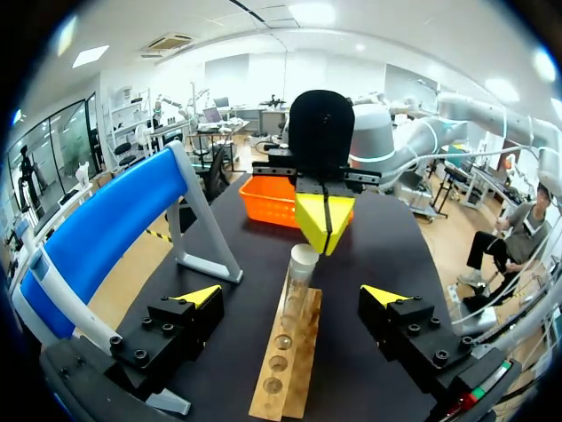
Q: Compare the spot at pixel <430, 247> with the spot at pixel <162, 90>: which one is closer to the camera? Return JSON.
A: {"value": "spot at pixel <430, 247>"}
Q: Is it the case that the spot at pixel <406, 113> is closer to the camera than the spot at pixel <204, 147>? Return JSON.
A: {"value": true}
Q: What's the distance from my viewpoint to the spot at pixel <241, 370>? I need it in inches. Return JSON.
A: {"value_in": 8.3}
